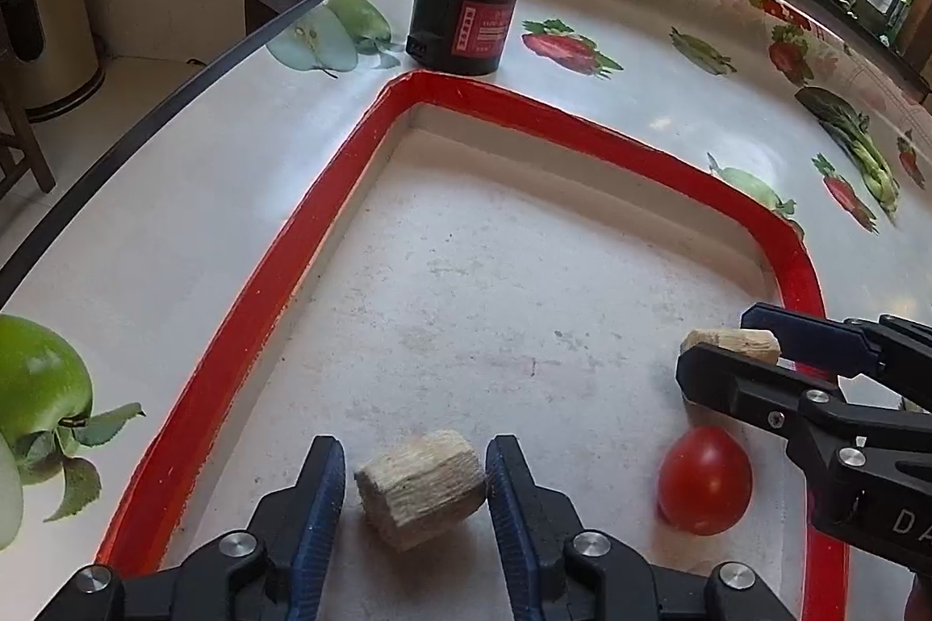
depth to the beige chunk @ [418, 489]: 4 inches
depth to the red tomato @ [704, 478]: 5 inches
